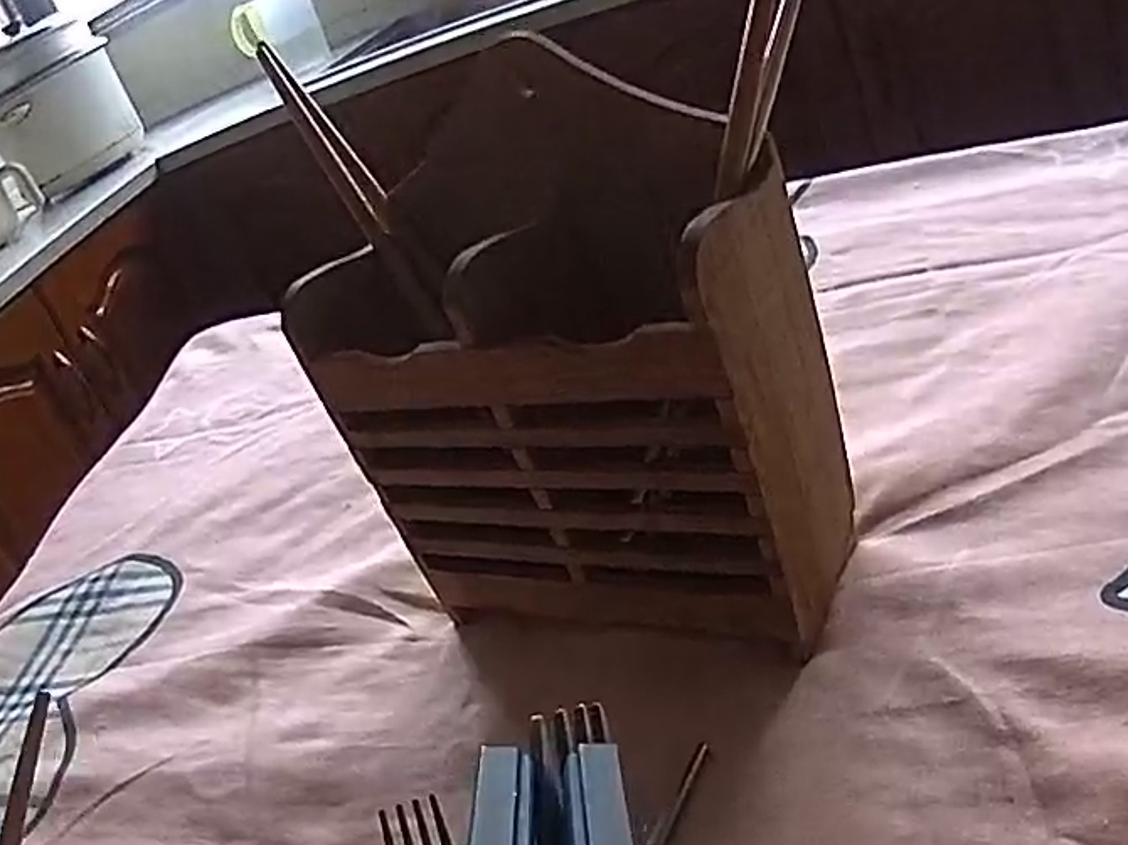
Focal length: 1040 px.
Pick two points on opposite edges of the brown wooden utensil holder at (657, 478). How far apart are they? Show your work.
Physical size ≈ 15.3 cm
Edge pixels: (386, 505), (833, 391)
Size in pixels = √((833 - 386)² + (505 - 391)²) = 461 px
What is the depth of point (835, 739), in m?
0.277
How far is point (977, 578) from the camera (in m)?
0.302
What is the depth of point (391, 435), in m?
0.332
